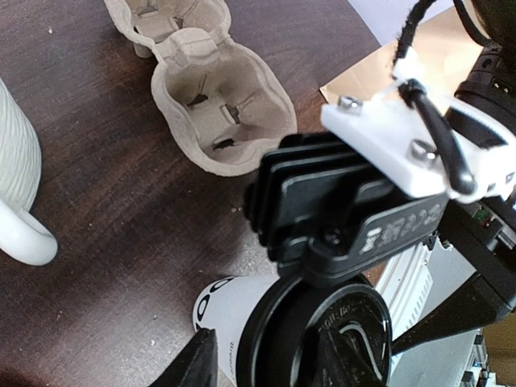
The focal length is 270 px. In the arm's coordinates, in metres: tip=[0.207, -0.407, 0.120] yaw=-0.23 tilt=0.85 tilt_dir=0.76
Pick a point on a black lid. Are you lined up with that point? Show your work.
Black lid: at (276, 356)
Spot straight below the gripper: (268, 341)
Offset right in the picture ≈ 0.000 m
Offset up in the picture ≈ -0.005 m
Picture right, in the arm's axes = (cos(yaw), sin(yaw)) = (cos(-0.23), sin(-0.23)) = (0.974, -0.228)
Picture up, in the arm's axes = (-sin(yaw), cos(yaw)) = (0.228, 0.974)
Move = offset right × picture right + offset up × picture up = 0.000 × (0.974, -0.228) + (-0.005) × (0.228, 0.974) = (-0.001, -0.005) m
Target = tip + move = (0.207, -0.407) + (-0.001, -0.005) = (0.206, -0.412) m
Distance to move = √((-0.001)² + (-0.005)²) = 0.005 m
Lined up (within 0.02 m)? 0.005 < 0.02, so yes
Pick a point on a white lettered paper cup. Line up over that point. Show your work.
White lettered paper cup: at (224, 306)
Spot straight below the gripper: (268, 341)
Offset right in the picture ≈ 0.004 m
Offset up in the picture ≈ 0.007 m
Picture right, in the arm's axes = (cos(yaw), sin(yaw)) = (cos(-0.23), sin(-0.23)) = (0.974, -0.228)
Picture up, in the arm's axes = (-sin(yaw), cos(yaw)) = (0.228, 0.974)
Move = offset right × picture right + offset up × picture up = 0.004 × (0.974, -0.228) + 0.007 × (0.228, 0.974) = (0.005, 0.006) m
Target = tip + move = (0.207, -0.407) + (0.005, 0.006) = (0.212, -0.401) m
Distance to move = √(0.005² + 0.006²) = 0.008 m
Lined up before moving (within 0.02 m)? 0.008 < 0.02, so yes
